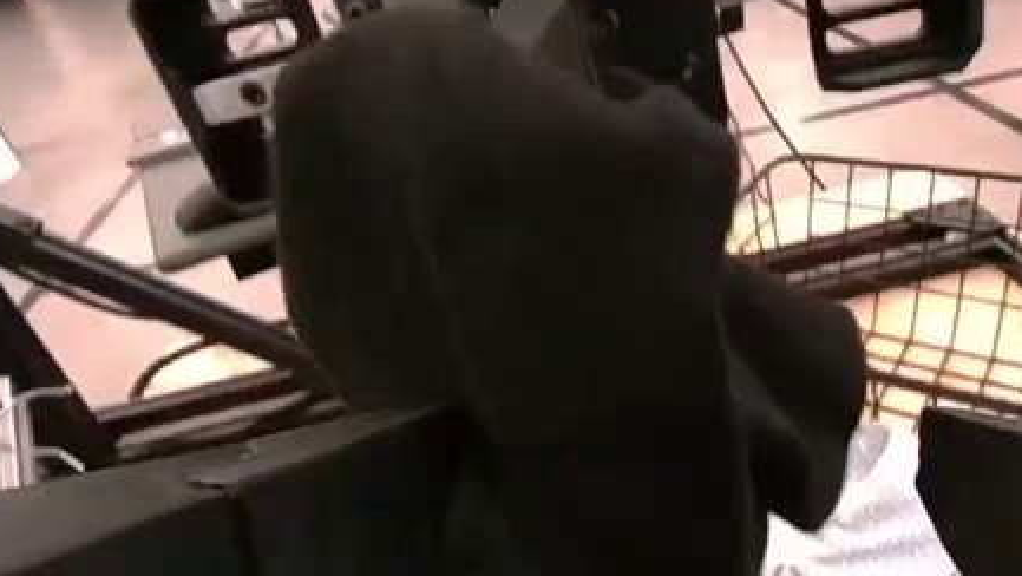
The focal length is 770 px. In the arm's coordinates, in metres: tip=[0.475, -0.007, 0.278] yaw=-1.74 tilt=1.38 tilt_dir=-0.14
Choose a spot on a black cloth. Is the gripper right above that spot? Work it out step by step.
Black cloth: at (546, 350)
Going straight down, the gripper lands at: (695, 437)
Error right in the image: about -0.016 m
Error up in the image: about -0.005 m (as if seen from straight overhead; perspective puts the point's pixel above the landing spot)
Image right, in the arm's axes = (cos(yaw), sin(yaw)) = (cos(-1.74), sin(-1.74)) = (-0.168, -0.986)
Image up, in the arm's axes = (-sin(yaw), cos(yaw)) = (0.986, -0.168)
Move = error right * image right + error up * image up = -0.016 * (-0.168, -0.986) + (-0.005) * (0.986, -0.168) = (-0.002, 0.017) m
New position = tip + move = (0.475, -0.007) + (-0.002, 0.017) = (0.473, 0.010) m
Distance to move = sqrt((-0.002)^2 + 0.017^2) = 0.017 m
Lined up (within 0.02 m)? 0.017 < 0.02, so yes
